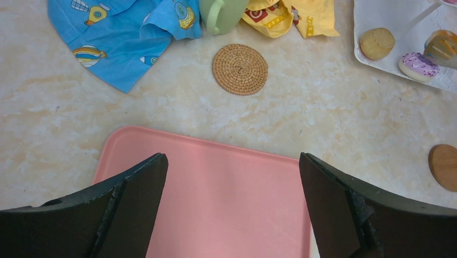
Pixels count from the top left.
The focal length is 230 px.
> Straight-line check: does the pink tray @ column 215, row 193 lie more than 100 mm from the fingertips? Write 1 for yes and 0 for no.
1
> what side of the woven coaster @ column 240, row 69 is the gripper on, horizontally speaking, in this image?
Left
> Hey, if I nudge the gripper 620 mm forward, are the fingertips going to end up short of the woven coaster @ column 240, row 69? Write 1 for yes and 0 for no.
0
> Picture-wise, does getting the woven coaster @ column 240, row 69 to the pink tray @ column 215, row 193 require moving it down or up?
Down
